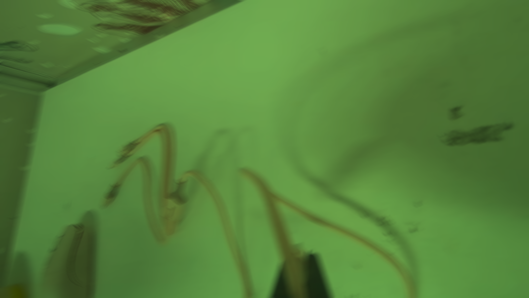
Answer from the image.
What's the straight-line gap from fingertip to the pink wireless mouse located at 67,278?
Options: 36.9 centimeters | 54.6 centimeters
36.9 centimeters
